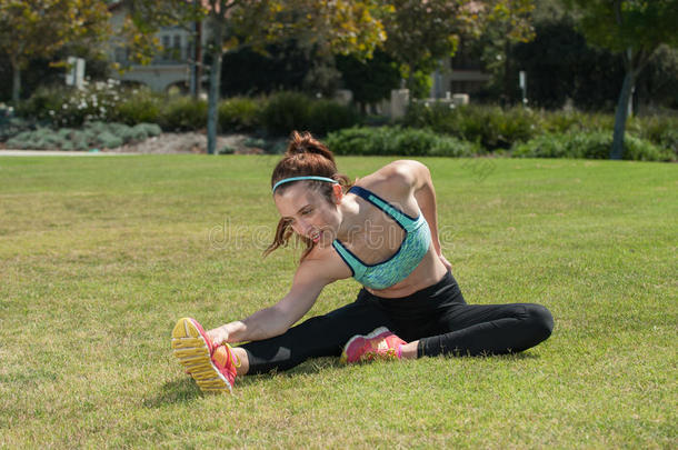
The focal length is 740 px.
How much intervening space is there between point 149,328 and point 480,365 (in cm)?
212

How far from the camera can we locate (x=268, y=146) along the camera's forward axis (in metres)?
25.3

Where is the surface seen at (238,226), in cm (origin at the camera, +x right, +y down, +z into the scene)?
(-118, 1, 877)

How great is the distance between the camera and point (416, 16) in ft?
104

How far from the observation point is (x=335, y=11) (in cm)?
2250

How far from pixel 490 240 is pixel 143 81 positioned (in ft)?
216

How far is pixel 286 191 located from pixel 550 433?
1.59m

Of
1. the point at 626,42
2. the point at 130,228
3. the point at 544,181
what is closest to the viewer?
the point at 130,228

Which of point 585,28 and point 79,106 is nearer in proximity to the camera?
point 585,28

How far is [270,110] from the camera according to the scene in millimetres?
26672

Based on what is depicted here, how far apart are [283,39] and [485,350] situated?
2229 centimetres

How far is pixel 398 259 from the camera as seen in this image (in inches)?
149

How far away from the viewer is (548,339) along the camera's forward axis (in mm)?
4105

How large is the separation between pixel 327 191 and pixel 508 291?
7.28ft

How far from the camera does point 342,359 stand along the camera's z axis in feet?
12.5

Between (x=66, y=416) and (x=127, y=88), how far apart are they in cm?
2886

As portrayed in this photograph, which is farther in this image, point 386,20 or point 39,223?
point 386,20

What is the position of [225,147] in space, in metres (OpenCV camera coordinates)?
(-3.81, -2.60, 24.89)

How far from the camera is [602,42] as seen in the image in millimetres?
19156

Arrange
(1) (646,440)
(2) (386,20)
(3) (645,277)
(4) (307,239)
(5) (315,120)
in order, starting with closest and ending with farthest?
(1) (646,440)
(4) (307,239)
(3) (645,277)
(5) (315,120)
(2) (386,20)

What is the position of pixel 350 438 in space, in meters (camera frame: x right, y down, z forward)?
(0.04, 0.77, 2.70)

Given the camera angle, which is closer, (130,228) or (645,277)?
(645,277)

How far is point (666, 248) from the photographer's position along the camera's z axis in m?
6.58
